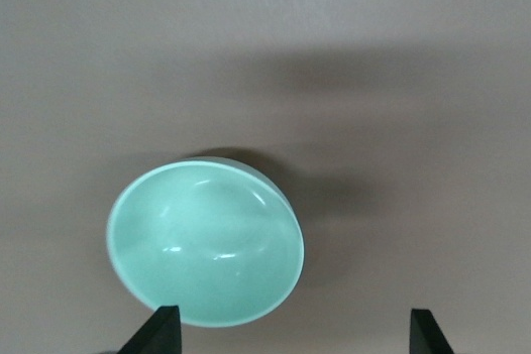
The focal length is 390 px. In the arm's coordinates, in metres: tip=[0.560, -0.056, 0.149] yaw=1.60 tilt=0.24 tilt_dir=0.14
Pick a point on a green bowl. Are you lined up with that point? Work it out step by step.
Green bowl: at (204, 234)
Where the gripper would land: (303, 181)
Gap right in the image ≈ -0.081 m
Gap up in the image ≈ -0.043 m
Image right, in the arm's axes = (cos(yaw), sin(yaw)) = (cos(1.60), sin(1.60)) = (-0.029, 1.000)
Image up, in the arm's axes = (-sin(yaw), cos(yaw)) = (-1.000, -0.029)
Move = gap right × image right + gap up × image up = -0.081 × (-0.029, 1.000) + (-0.043) × (-1.000, -0.029) = (0.045, -0.080) m
New position = tip + move = (0.560, -0.056) + (0.045, -0.080) = (0.605, -0.136) m
Length of the move = √(0.045² + (-0.080)²) = 0.092 m
Lined up (within 0.02 m)? 0.092 ≥ 0.02, so no
